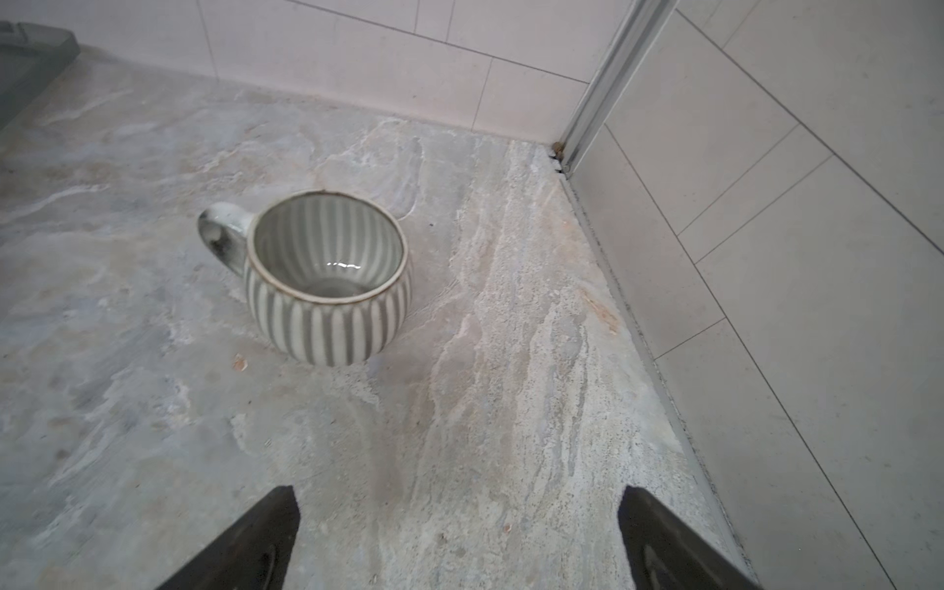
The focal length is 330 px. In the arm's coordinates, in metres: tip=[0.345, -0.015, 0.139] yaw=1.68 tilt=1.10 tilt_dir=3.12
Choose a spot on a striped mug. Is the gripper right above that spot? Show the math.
Striped mug: pixel (319, 259)
Going straight down, the gripper lands at: (397, 542)
Gap right in the picture ≈ -0.075 m
Gap up in the picture ≈ 0.155 m
Picture right, in the arm's axes = (cos(yaw), sin(yaw)) = (cos(1.68), sin(1.68)) = (-0.109, 0.994)
Picture up, in the arm's axes = (-sin(yaw), cos(yaw)) = (-0.994, -0.109)
Move = gap right × picture right + gap up × picture up = -0.075 × (-0.109, 0.994) + 0.155 × (-0.994, -0.109) = (-0.146, -0.091) m
New position = tip + move = (0.345, -0.015) + (-0.146, -0.091) = (0.199, -0.106) m
Distance to move = √((-0.146)² + (-0.091)²) = 0.172 m
Lined up (within 0.02 m)? 0.172 ≥ 0.02, so no
